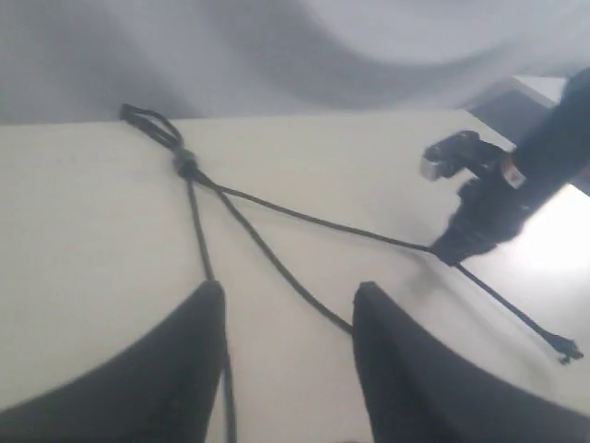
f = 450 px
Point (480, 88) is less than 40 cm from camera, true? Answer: no
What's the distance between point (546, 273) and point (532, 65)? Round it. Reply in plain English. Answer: Straight line: 59 cm.
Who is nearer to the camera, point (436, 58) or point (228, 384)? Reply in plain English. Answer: It looks like point (228, 384) is nearer.
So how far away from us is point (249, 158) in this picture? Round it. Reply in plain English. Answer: The depth is 64 cm.
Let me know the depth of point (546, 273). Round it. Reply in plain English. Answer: Roughly 62 cm.
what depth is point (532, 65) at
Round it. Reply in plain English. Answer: It's roughly 101 cm from the lens.
